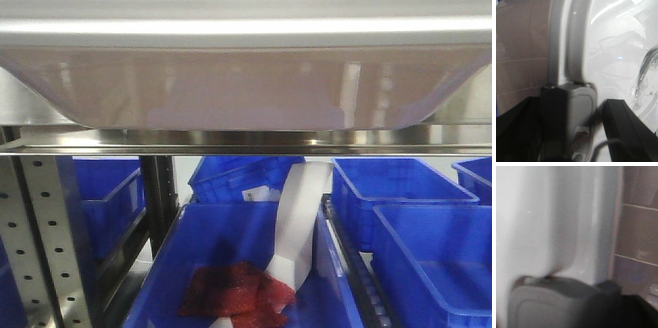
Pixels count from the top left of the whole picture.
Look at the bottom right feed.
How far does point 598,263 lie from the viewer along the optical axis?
3.46 inches

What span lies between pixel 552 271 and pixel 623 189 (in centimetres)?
2.9

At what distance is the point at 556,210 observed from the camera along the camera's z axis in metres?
0.08

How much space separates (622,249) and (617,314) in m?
0.02

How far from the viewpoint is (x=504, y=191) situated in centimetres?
8.7

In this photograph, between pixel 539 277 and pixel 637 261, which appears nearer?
pixel 539 277

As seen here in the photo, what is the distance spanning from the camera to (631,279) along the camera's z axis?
0.382ft

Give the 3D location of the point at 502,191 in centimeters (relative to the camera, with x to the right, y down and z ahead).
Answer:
(-2.1, -1.6, 8.8)

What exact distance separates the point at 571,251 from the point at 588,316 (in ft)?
0.06

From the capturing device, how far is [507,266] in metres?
0.09

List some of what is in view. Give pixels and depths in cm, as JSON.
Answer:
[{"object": "white bin", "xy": [651, 185], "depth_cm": 11.0}]

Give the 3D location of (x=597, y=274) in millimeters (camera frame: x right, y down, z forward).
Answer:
(5, 7, 89)

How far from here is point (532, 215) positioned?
0.08 metres

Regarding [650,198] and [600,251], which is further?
[650,198]

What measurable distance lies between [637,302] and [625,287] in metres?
0.01

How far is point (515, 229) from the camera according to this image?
8.8 centimetres

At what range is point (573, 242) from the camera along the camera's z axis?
86mm
